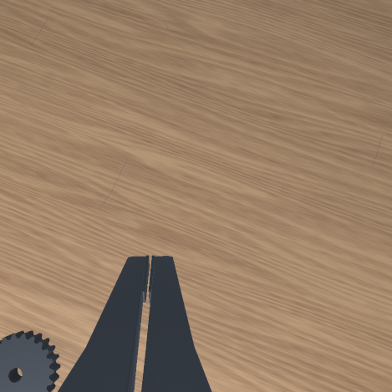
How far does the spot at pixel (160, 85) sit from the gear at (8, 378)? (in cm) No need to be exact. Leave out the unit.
20
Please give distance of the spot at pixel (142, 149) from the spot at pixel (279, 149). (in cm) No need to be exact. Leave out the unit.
9
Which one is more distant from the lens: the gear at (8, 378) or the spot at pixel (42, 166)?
spot at pixel (42, 166)
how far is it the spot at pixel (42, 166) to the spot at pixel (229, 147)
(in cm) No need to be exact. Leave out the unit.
13
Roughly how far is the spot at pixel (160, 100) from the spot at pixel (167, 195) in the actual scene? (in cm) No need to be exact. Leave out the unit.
7
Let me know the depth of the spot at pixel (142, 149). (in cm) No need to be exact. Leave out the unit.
23
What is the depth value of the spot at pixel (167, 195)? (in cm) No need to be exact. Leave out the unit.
23
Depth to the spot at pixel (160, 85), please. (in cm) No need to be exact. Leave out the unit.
24
